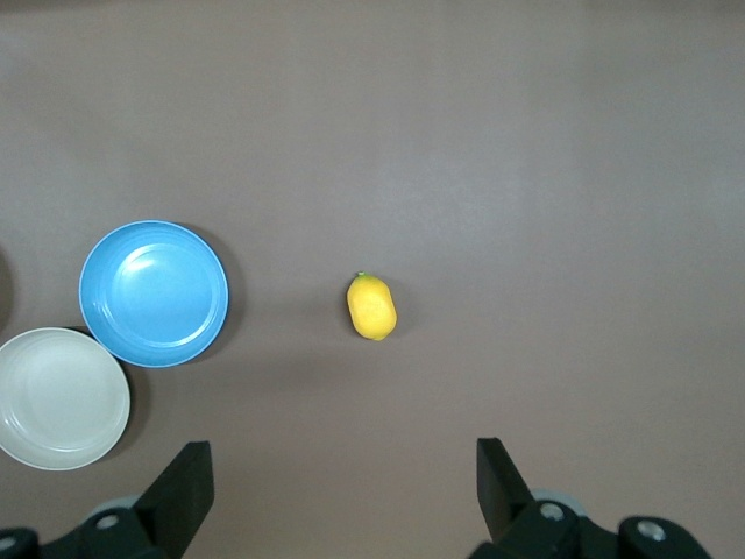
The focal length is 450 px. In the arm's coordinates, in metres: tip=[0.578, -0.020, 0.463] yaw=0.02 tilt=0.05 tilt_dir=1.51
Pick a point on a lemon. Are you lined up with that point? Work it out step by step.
Lemon: pixel (368, 294)
Spot straight below the gripper: (362, 307)
Gap right in the picture ≈ 0.007 m
Gap up in the picture ≈ 0.016 m
Picture right, in the arm's axes = (cos(yaw), sin(yaw)) = (cos(0.02), sin(0.02)) = (1.000, 0.020)
Picture up, in the arm's axes = (-sin(yaw), cos(yaw)) = (-0.020, 1.000)
Move = gap right · picture right + gap up · picture up = 0.007 · (1.000, 0.020) + 0.016 · (-0.020, 1.000) = (0.007, 0.016) m
New position = tip + move = (0.578, -0.020) + (0.007, 0.016) = (0.585, -0.004) m
Distance to move = √(0.007² + 0.016²) = 0.017 m
Lined up (within 0.02 m)? 0.017 < 0.02, so yes
